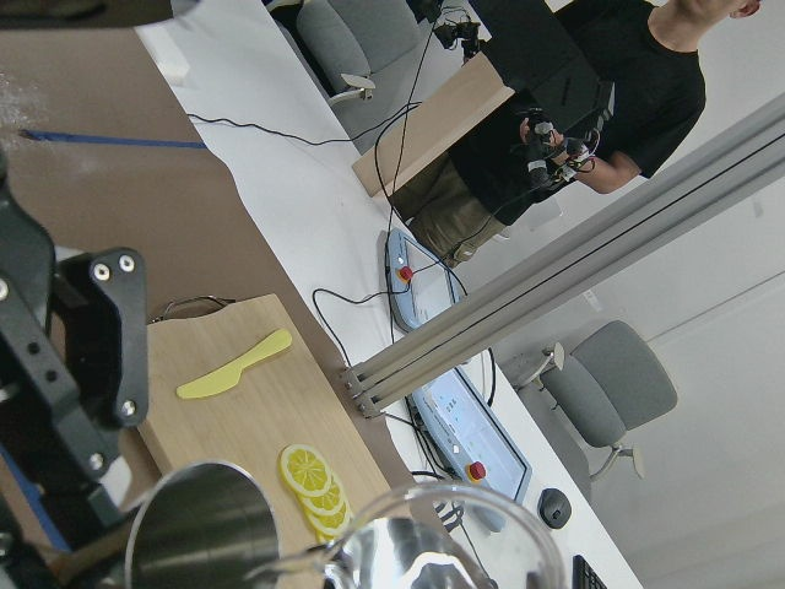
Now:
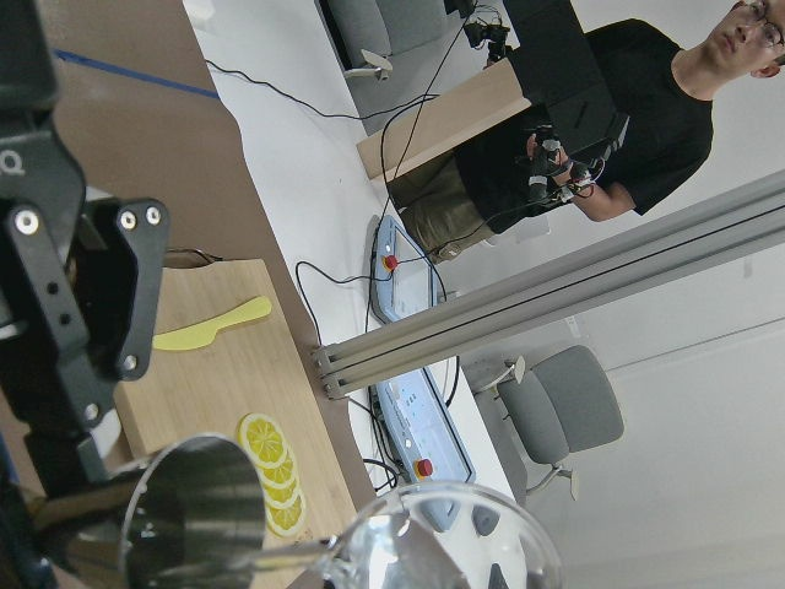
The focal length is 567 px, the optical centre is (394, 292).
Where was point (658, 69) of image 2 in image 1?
[635, 31]
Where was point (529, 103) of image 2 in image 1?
[512, 91]
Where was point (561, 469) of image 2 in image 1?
[621, 449]
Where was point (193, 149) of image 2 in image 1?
[189, 200]
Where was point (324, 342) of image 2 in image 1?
[351, 363]
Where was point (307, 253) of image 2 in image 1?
[320, 280]
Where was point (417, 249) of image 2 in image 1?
[430, 256]
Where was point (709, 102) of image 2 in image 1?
[694, 53]
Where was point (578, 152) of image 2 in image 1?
[570, 129]
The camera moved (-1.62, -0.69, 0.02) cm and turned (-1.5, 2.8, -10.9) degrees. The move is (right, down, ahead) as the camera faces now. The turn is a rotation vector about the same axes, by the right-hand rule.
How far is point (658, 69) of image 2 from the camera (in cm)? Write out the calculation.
In image 1: (635, 31)
Lens distortion: small
Without the rotation = (635, 31) rotated by (1.5, -2.8, 10.9) degrees = (651, 66)
Disparity in x = 651 − 658 = -7 px, too small to triangulate
Estimated depth ≈ 144.5 cm
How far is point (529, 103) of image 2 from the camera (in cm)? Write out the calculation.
In image 1: (512, 91)
Lens distortion: small
Without the rotation = (512, 91) rotated by (1.5, -2.8, 10.9) degrees = (522, 100)
Disparity in x = 522 − 529 = -7 px, too small to triangulate
Estimated depth ≈ 123.4 cm
